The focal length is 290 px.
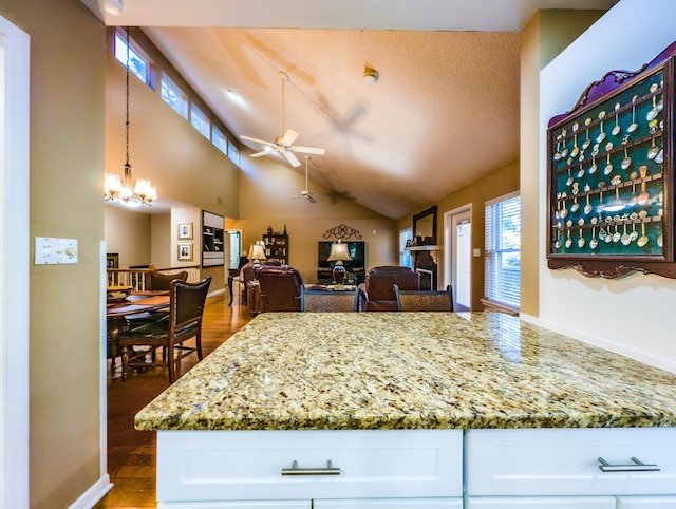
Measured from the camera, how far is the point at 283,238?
9383 millimetres

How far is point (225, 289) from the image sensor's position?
8242mm

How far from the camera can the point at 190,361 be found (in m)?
3.19

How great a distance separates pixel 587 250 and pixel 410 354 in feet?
2.62

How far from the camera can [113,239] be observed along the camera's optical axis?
22.6 feet

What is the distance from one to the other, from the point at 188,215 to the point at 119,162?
7.35 feet

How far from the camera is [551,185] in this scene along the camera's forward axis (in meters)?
1.29

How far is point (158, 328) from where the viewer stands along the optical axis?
2.72 metres

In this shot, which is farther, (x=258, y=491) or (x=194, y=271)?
(x=194, y=271)

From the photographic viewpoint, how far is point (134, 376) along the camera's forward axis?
285 centimetres

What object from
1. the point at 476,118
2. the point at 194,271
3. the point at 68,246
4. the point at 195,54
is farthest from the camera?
the point at 194,271

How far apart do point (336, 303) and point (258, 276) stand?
251cm

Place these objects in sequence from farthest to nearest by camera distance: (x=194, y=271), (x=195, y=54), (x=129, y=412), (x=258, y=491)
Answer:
1. (x=194, y=271)
2. (x=195, y=54)
3. (x=129, y=412)
4. (x=258, y=491)

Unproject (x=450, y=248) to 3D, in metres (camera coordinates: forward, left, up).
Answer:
(5.00, -1.91, 0.10)

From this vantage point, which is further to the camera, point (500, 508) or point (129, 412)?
point (129, 412)

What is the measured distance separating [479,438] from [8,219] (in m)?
1.60

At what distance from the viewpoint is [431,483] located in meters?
0.65

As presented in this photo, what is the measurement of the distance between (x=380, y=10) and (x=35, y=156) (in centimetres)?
162

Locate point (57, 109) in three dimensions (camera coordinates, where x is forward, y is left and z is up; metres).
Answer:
(1.22, 1.16, 0.60)

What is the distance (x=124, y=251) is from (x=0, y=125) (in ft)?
24.6

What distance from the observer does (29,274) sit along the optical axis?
1097 mm

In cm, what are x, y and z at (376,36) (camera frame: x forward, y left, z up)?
(235, -31, 174)

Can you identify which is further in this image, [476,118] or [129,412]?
[476,118]
